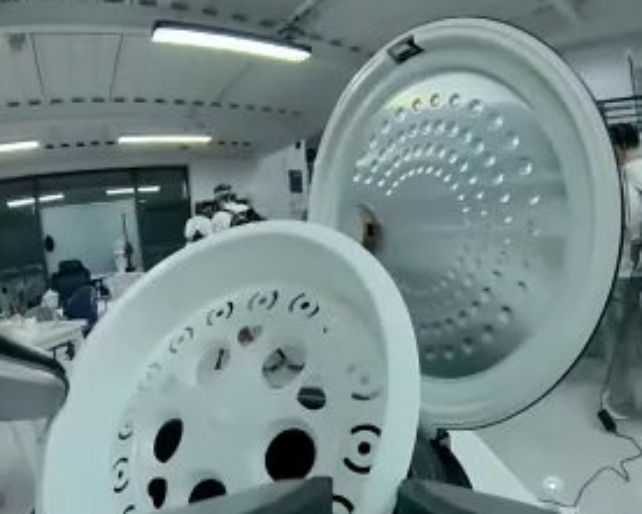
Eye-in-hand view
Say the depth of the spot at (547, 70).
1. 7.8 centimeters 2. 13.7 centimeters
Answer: 2. 13.7 centimeters
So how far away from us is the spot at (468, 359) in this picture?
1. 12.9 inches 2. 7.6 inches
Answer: 2. 7.6 inches
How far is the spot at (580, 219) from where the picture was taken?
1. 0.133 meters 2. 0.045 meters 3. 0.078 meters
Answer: 1. 0.133 meters
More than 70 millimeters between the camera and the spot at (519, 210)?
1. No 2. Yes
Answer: 2. Yes
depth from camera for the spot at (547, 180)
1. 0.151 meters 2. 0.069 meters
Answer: 1. 0.151 meters
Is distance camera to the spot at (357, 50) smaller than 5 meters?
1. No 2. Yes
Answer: 2. Yes
